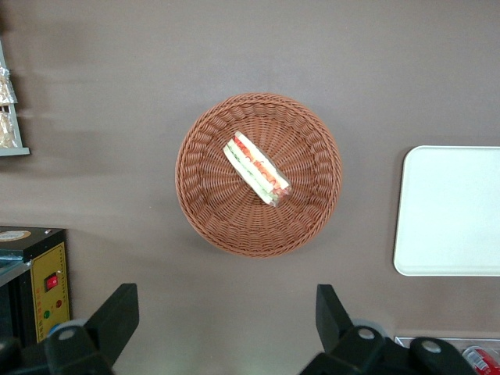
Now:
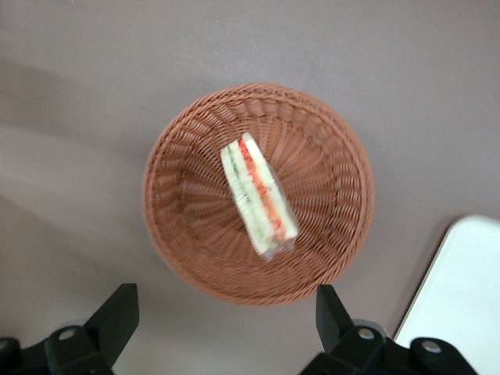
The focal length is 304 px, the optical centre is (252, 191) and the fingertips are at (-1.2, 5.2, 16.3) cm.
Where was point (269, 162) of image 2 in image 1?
[259, 146]
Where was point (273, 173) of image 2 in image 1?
[263, 152]
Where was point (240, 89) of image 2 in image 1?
[224, 103]
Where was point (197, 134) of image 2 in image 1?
[203, 143]
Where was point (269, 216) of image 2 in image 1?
[267, 179]
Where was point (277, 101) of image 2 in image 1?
[251, 104]
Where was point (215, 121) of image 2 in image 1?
[213, 130]
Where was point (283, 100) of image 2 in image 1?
[255, 102]
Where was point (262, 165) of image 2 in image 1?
[254, 148]
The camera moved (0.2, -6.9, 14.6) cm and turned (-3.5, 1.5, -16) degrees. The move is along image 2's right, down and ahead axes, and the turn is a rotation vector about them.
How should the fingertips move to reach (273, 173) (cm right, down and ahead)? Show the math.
Same point in image 1: (263, 152)
Lens distortion: small
With the camera's turn undone = (263, 152) rotated by (3.5, -1.5, 16) degrees = (268, 137)
Parallax in y = 137 - 173 = -36 px
Pixels from centre = 137 - 191 = -54 px
Depth = (focal length · move down - pixels from centre · move ahead) / parallax = (304 · (-6.9) - (-54) · 14.6) / (-36) = (-2097.6 - (-788.4)) / (-36) = -1309.2 / (-36) = 36.4 cm
Right of the camera = (x - centre x) · depth / focal length = (273 - 252) · 36.4 / 304 = 2.5 cm
Down from the camera = (y - centre y) · depth / focal length = (173 - 191) · 36.4 / 304 = -2.2 cm
From the fingertips = (right, down, depth) - fingertips = (2.5, -2.2, 36.4) - (-1.2, 5.2, 16.3) = (3.7, -7.4, 20.1) cm
Between the fingers? no
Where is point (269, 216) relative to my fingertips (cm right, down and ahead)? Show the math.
Same point in image 1: (267, 179)
Lens distortion: small
With the camera's turn undone = (267, 179) rotated by (3.5, -1.5, 16) degrees = (264, 164)
Parallax in y = 164 - 216 = -52 px
Pixels from centre = 164 - 191 = -27 px
Depth = (focal length · move down - pixels from centre · move ahead) / parallax = (304 · (-6.9) - (-27) · 14.6) / (-52) = (-2097.6 - (-394.2)) / (-52) = -1703.4 / (-52) = 32.8 cm
Right of the camera = (x - centre x) · depth / focal length = (269 - 252) · 32.8 / 304 = 1.8 cm
Down from the camera = (y - centre y) · depth / focal length = (216 - 191) · 32.8 / 304 = 2.7 cm
From the fingertips = (right, down, depth) - fingertips = (1.8, 2.7, 32.8) - (-1.2, 5.2, 16.3) = (3.0, -2.5, 16.5) cm
Between the fingers? no
